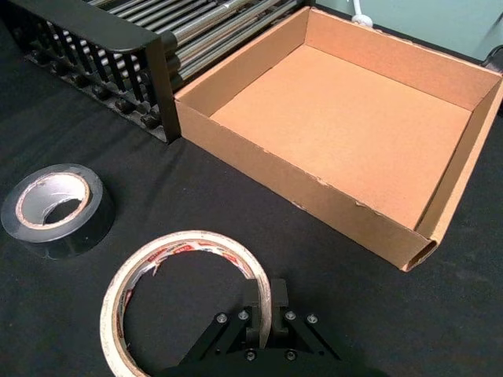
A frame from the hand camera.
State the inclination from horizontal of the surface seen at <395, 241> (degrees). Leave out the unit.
90
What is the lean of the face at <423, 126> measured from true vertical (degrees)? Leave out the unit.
89
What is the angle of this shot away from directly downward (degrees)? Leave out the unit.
37
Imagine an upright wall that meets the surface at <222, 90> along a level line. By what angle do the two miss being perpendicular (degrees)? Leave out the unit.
88
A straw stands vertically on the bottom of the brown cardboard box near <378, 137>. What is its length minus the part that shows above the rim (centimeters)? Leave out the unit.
3.8
